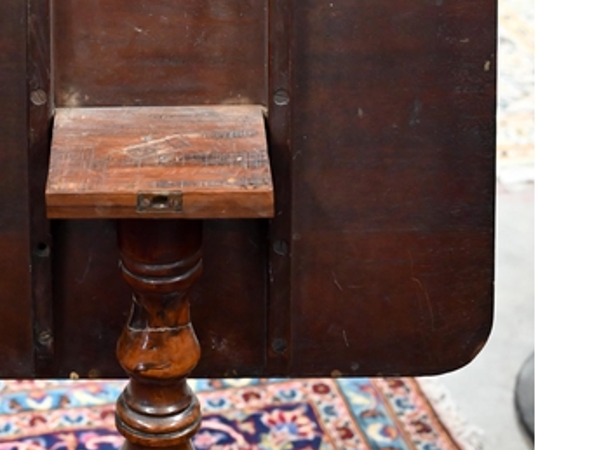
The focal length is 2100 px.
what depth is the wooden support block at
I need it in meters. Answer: 1.62
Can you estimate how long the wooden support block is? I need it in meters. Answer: 0.17
